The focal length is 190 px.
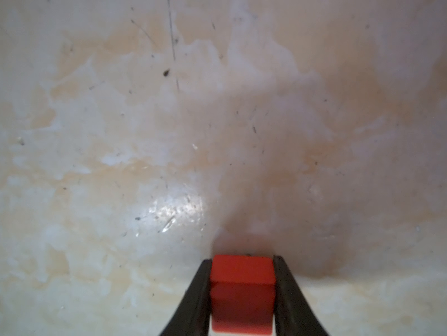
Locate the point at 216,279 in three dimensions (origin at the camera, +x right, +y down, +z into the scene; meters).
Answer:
(-0.003, 0.045, 0.082)

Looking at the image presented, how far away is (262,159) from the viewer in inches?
3.38

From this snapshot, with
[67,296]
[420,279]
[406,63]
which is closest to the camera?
[406,63]

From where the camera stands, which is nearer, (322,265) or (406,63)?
(406,63)

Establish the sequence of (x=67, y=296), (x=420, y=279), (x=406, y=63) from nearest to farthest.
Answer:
1. (x=406, y=63)
2. (x=420, y=279)
3. (x=67, y=296)

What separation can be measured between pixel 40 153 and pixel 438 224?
0.197m

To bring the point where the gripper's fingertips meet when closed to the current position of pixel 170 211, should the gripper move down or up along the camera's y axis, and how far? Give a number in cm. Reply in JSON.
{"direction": "up", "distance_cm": 2.8}

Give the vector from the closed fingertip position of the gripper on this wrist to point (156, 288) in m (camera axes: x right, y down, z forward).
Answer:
(-0.046, 0.016, 0.018)

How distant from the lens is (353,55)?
70 millimetres

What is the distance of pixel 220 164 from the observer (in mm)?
89

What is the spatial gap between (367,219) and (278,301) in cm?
5.6

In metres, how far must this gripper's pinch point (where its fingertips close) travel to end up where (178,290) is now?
0.041

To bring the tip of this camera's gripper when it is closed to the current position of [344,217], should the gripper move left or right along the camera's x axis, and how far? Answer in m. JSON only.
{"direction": "right", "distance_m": 0.052}

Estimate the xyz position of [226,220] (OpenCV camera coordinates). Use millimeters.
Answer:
(2, 25, 96)

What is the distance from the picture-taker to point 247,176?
89mm

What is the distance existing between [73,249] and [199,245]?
7.2 cm

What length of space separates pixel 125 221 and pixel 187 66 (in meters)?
0.079

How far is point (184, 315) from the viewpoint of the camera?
0.064 metres

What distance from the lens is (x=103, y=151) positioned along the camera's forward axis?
0.311 ft

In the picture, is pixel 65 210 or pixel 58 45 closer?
pixel 58 45

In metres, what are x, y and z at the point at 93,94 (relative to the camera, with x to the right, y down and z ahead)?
(-0.058, -0.031, 0.088)

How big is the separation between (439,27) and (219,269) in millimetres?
127

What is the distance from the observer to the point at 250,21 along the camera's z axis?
0.238 feet

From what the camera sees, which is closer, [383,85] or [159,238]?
[383,85]

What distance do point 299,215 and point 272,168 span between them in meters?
0.027

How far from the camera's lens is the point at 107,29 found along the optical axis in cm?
8.1

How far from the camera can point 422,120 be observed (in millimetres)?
73
